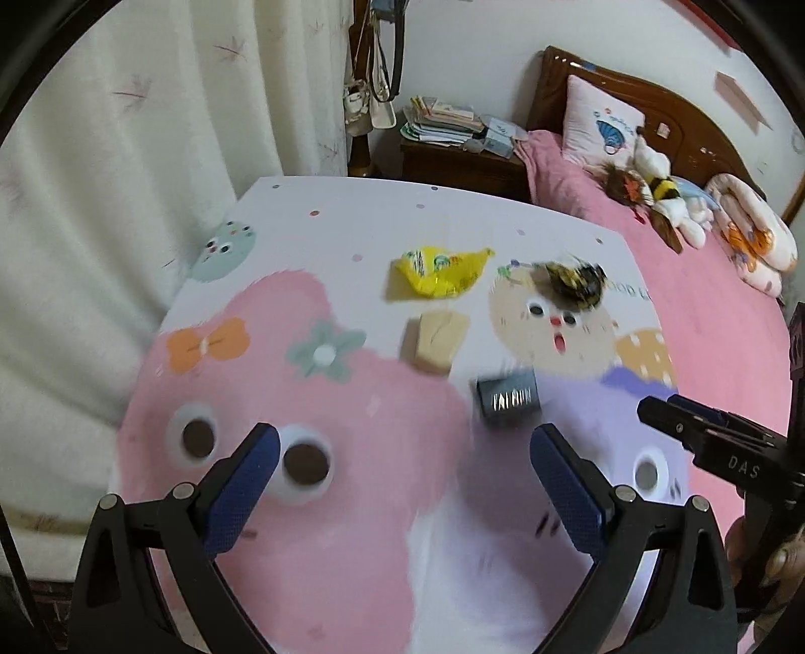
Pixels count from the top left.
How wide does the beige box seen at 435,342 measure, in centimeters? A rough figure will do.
Close to 4 cm.
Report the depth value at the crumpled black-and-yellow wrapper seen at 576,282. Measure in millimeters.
Maybe 301 mm.
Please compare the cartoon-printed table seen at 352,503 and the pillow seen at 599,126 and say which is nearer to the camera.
Closer: the cartoon-printed table
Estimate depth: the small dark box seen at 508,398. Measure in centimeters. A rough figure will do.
It's about 27 cm away.
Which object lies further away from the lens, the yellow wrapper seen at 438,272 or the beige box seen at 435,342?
My answer is the yellow wrapper.
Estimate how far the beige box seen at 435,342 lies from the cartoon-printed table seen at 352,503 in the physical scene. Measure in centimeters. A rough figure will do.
That's roughly 15 cm.
